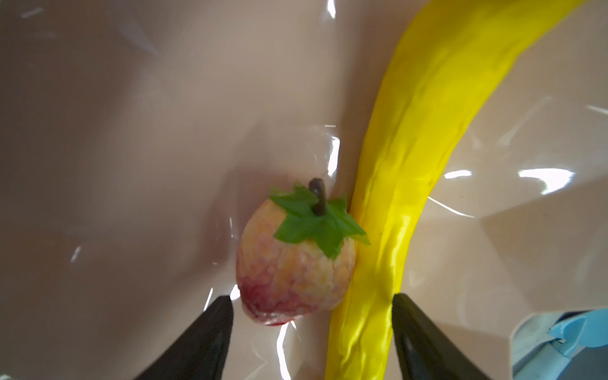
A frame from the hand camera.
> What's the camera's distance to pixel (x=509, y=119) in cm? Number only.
8.8
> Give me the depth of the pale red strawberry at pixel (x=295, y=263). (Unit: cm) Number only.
7.6
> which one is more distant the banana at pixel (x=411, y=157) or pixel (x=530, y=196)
pixel (x=530, y=196)
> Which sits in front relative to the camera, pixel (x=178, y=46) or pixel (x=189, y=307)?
pixel (x=178, y=46)
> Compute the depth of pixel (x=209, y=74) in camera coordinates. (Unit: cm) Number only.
7.2
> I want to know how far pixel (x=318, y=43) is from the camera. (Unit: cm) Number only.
7.5
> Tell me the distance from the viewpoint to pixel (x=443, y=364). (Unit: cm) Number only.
6.0
